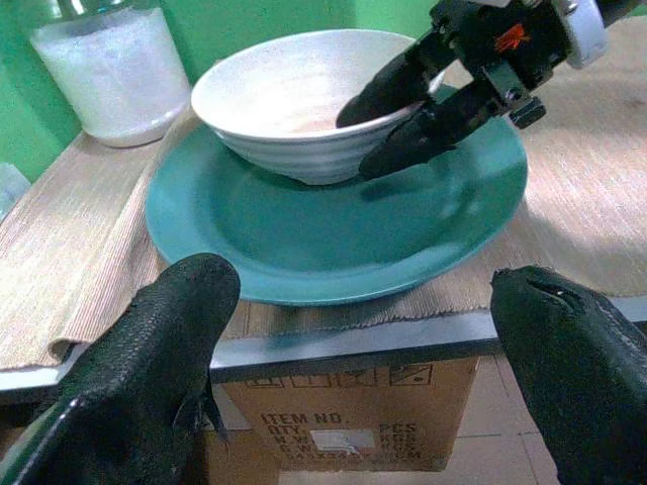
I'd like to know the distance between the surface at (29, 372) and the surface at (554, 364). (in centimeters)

~23.9cm

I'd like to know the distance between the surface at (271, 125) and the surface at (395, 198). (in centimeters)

~10.8cm

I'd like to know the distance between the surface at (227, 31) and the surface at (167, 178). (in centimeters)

~19.8cm

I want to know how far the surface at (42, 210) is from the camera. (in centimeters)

~29.7cm

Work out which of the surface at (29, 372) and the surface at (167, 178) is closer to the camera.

the surface at (29, 372)

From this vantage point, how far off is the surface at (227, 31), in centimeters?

~38.1cm

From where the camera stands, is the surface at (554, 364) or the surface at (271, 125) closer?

the surface at (554, 364)

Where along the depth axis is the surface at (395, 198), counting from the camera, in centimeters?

~24.3cm

